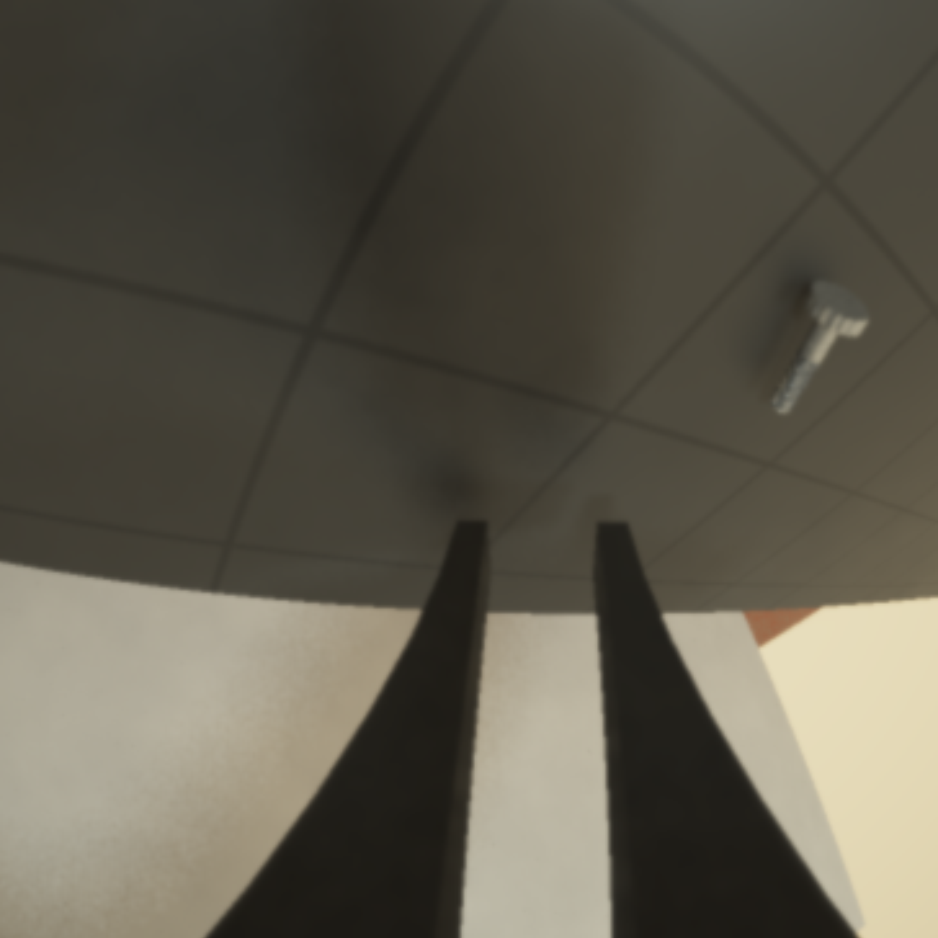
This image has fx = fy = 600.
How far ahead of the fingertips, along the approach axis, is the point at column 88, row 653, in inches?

Roughly 2.1 inches

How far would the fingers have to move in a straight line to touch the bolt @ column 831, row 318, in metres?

Roughly 0.058 metres

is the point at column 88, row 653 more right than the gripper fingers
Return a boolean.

False

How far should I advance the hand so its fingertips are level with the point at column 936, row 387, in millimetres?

Roughly 30 millimetres

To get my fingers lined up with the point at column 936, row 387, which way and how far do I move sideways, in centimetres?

Right: 8.9 centimetres

